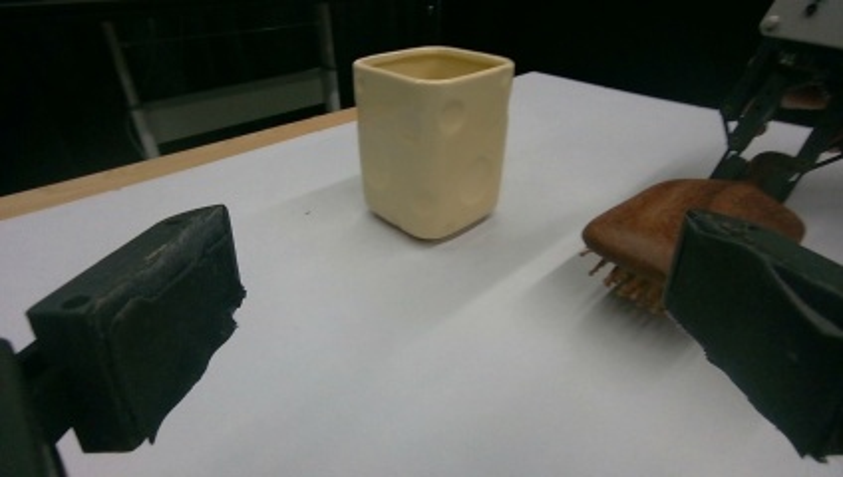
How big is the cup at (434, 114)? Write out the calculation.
Real size ≈ 13.8 cm
Edge pixels: (434, 46), (434, 237)
Size in the image = 237 − 46 = 191 px
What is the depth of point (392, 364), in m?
0.211
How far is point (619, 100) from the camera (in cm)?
57.0
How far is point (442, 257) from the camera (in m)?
0.284
